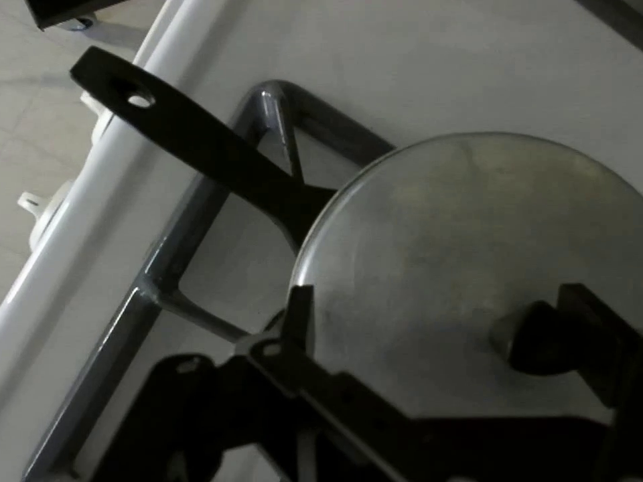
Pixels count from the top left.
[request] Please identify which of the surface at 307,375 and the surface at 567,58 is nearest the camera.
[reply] The surface at 307,375
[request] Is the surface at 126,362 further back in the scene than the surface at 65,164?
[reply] No
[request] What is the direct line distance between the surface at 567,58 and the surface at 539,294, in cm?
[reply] 20.2 cm
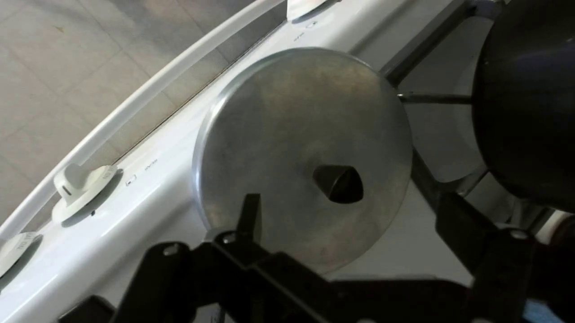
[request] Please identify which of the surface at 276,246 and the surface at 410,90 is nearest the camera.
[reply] The surface at 276,246
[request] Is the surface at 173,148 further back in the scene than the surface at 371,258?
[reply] No
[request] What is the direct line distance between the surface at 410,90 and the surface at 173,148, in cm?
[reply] 19.4 cm
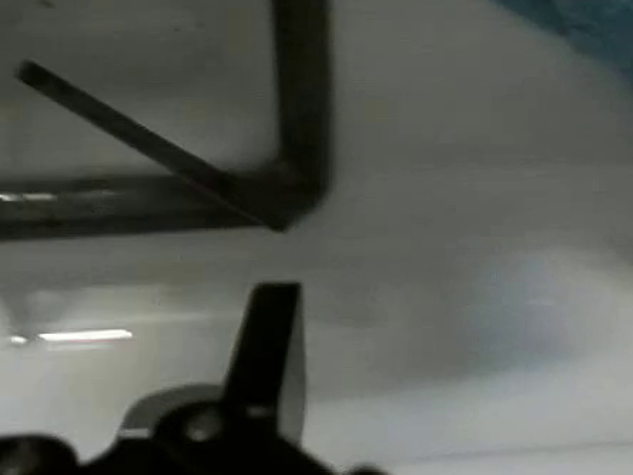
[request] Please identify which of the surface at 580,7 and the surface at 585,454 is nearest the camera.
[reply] The surface at 580,7
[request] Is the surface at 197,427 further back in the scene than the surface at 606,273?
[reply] No
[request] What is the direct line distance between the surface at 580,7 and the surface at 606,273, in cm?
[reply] 14.5 cm
